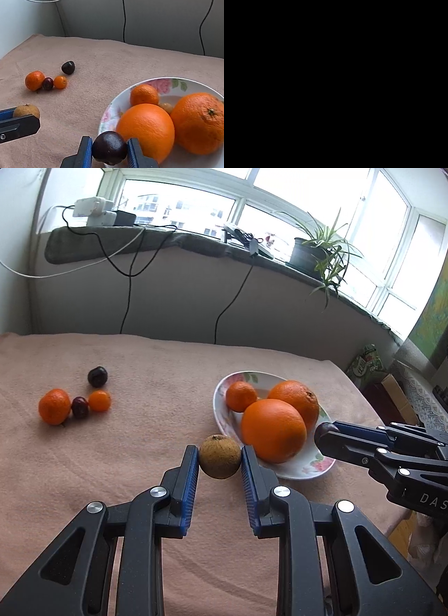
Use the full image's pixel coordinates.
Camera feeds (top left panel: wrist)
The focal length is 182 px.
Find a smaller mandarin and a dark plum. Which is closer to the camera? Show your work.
Smaller mandarin: pixel (144, 95), depth: about 22.0 cm
Dark plum: pixel (109, 148), depth: about 11.4 cm
Comparison: 11.4 < 22.0
Closer: dark plum
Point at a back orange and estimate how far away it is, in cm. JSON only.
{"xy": [200, 123], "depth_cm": 16.7}
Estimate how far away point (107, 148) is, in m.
0.115
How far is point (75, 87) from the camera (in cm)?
32.7
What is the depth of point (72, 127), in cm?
26.5
